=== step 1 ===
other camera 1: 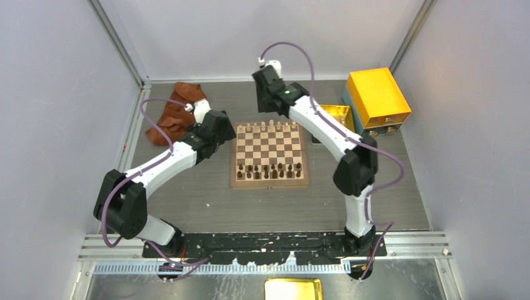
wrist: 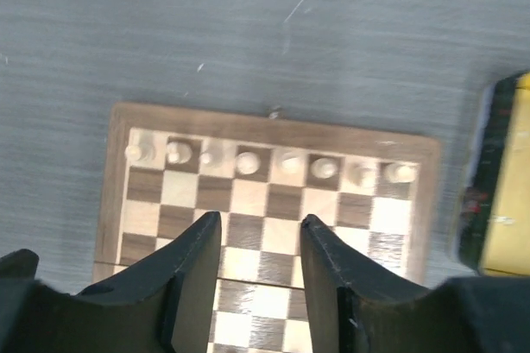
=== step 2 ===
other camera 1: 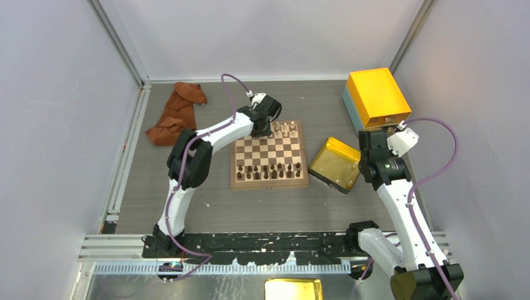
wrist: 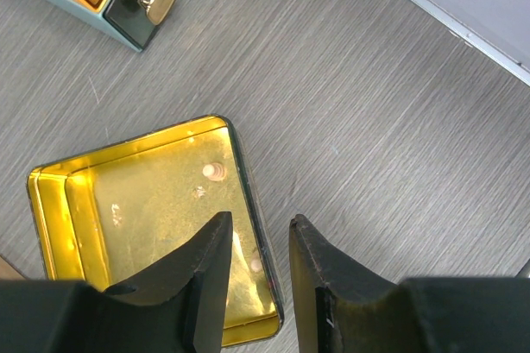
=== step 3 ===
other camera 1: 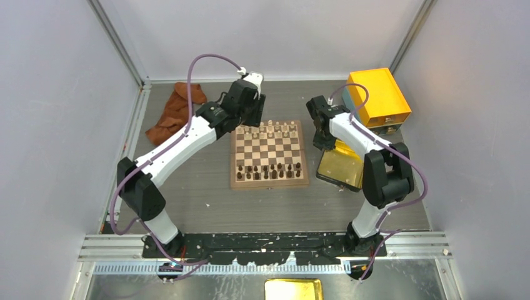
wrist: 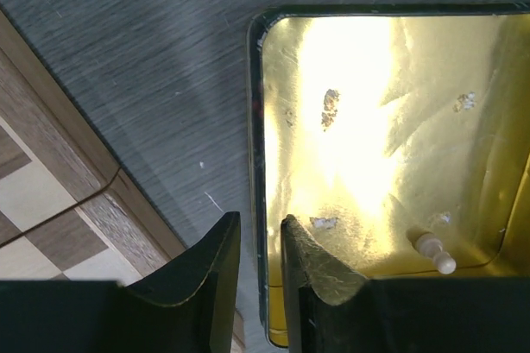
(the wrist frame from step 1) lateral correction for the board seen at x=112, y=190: left
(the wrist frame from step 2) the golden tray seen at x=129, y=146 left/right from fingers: left 10.7 cm
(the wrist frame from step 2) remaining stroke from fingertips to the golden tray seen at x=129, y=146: 13.0 cm
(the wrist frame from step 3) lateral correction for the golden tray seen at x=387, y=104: right
